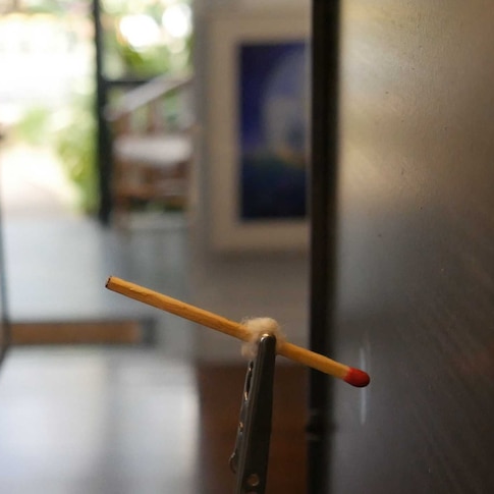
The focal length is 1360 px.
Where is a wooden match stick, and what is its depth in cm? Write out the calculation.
Position in the image: (236, 331)
Opposite edges: (108, 280), (369, 380)
Apparent size = sqrt((369 - 108)**2 + (380 - 280)**2) = 280 px
True size ~ 5.2 cm
Depth = focal length * true size / apparent size = 1360 * 5.2 / 280 = 25.3 cm
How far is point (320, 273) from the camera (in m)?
0.36
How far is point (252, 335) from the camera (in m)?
0.26
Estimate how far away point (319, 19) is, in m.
0.35
